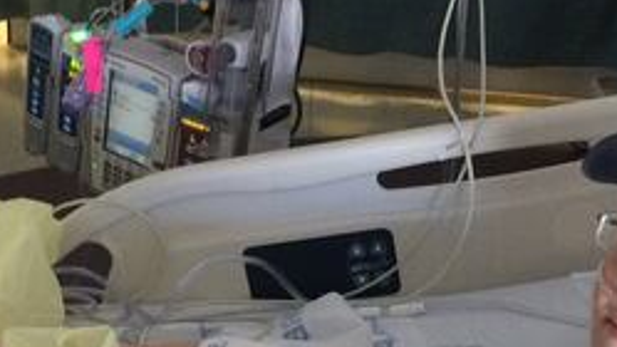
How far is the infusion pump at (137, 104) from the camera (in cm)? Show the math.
Edges: (143, 35), (118, 186)
Real span: about 29.5 cm
Span in pixels = sqrt((143 - 118)^2 + (186 - 35)^2) = 153 px
Focal length: about 1160 px
Depth = focal length * real span / span in pixels = 1160 * 29.5 / 153 = 223.7 cm
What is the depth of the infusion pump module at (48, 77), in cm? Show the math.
Edges: (50, 14), (31, 156)
Real span: about 30.5 cm
Span in pixels = sqrt((50 - 31)^2 + (156 - 14)^2) = 143 px
Depth = focal length * real span / span in pixels = 1160 * 30.5 / 143 = 247.4 cm
